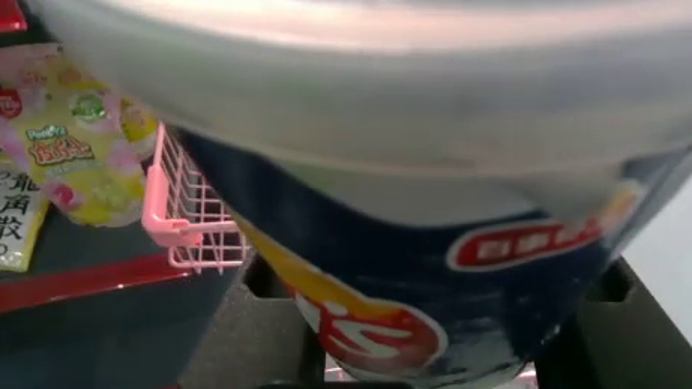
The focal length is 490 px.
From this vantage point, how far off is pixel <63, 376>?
The camera depth at pixel <63, 376> is 1045 millimetres.
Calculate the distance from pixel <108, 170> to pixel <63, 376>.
As the crow flies, pixel <108, 170> to pixel <63, 376> is 600 millimetres.
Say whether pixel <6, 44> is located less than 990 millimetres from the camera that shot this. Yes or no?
yes
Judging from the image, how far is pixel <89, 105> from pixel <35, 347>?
Going straight from pixel <89, 105> to pixel <35, 347> covers 697 millimetres.
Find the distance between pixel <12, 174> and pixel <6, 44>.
From pixel <12, 174> to pixel <6, 44> it is 200 millimetres.
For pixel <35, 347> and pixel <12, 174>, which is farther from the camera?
Ranking pixel <35, 347> and pixel <12, 174> by depth, the farther comes out as pixel <35, 347>.
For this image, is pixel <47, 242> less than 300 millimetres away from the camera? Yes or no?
no
